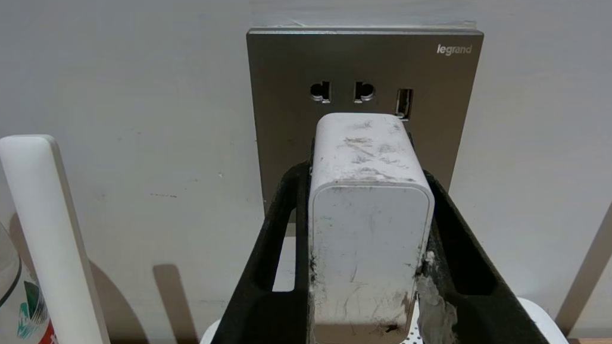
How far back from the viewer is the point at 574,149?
0.186m

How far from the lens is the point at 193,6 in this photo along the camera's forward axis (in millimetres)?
151

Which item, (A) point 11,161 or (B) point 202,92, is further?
(B) point 202,92

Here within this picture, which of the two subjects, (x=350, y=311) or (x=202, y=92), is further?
(x=202, y=92)

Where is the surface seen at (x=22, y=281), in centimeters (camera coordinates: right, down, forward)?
(-10.3, 4.0, 14.4)

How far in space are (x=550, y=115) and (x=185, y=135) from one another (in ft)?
0.549

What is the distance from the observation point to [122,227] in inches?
7.87

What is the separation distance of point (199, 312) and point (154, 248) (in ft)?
0.174

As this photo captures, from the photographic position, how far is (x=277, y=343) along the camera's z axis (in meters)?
0.067

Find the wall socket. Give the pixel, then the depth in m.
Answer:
(361, 63), 0.153 m

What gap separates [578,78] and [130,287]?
249 mm

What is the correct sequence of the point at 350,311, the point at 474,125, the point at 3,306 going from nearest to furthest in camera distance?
the point at 350,311
the point at 3,306
the point at 474,125

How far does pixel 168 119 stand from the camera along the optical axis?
6.80 inches

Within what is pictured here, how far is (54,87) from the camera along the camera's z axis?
165mm

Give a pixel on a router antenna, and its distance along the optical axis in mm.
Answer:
(51, 259), 118 mm

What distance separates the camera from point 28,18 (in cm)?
15.3

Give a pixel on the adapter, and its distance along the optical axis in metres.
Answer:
(370, 230), 0.093 metres

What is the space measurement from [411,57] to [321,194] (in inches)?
3.47

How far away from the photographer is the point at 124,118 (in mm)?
172

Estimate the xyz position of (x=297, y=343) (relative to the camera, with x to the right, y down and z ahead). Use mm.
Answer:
(-1, 31, 68)
